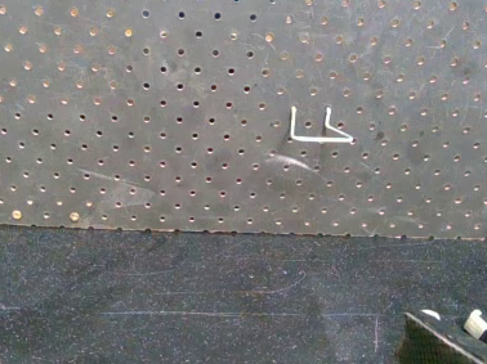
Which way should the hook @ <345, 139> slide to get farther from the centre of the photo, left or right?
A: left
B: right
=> B
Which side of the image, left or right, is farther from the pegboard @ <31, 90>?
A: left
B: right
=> B
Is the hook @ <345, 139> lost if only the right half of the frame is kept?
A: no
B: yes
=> A
